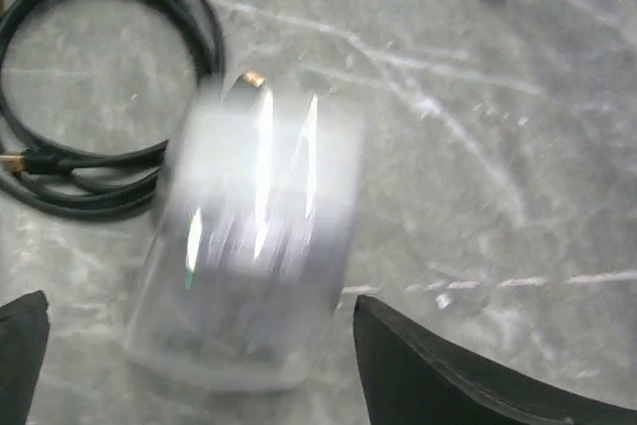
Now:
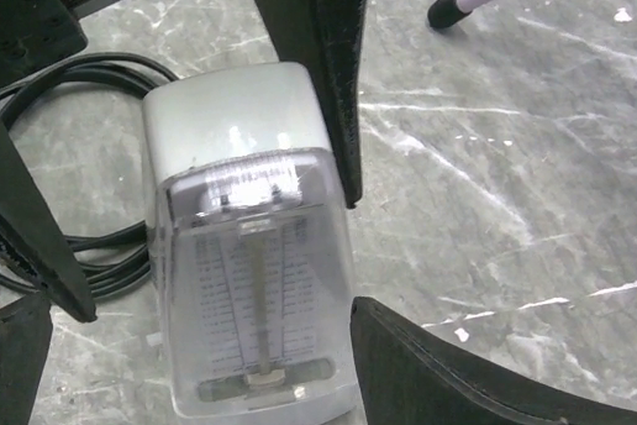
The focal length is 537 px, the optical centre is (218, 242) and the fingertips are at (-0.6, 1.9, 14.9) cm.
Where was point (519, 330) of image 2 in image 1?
[494, 305]
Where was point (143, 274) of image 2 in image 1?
[147, 203]
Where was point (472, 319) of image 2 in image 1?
[453, 289]
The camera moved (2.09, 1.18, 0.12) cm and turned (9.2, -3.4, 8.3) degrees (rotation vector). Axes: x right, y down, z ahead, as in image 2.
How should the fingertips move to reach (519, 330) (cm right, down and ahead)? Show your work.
In image 1: (494, 305)
Lens distortion: small
Corrected for the turn = (494, 305) rotated by (-9.2, 3.4, -8.3) degrees = (557, 352)
Shift in x = 557 - 519 = 38 px
Pixels from centre = 557 - 218 = 339 px
Depth = (focal length * move right - pixels from centre * move ahead) / shift = (537 * 2.09 - 339 * 0.12) / 38 = (1122.33 - 40.68) / 38 = 1081.65 / 38 = 28.5 cm
Right of the camera: about 16.2 cm
Down from the camera: about 4.7 cm
From the fingertips = (right, down, depth) - fingertips = (16.2, 4.7, 28.5) - (-0.6, 1.9, 14.9) = (16.8, 2.8, 13.6) cm
Is that point where the fingertips would close? no
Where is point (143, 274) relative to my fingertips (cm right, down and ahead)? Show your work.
In image 1: (147, 203)
Lens distortion: small
Corrected for the turn = (147, 203) rotated by (-9.2, 3.4, -8.3) degrees = (180, 297)
Shift in x = 180 - 143 = 37 px
Pixels from centre = 180 - 218 = -38 px
Depth = (focal length * move right - pixels from centre * move ahead) / shift = (537 * 2.09 - (-38) * 0.12) / 37 = (1122.33 - (-4.56)) / 37 = 1126.89 / 37 = 30.5 cm
Right of the camera = (x - centre x) * depth / focal length = (143 - 218) * 30.5 / 537 = -4.3 cm
Down from the camera = (y - centre y) * depth / focal length = (274 - 242) * 30.5 / 537 = 1.8 cm
From the fingertips = (right, down, depth) - fingertips = (-4.3, 1.8, 30.5) - (-0.6, 1.9, 14.9) = (-3.7, -0.1, 15.6) cm
Is that point where the fingertips would close? no
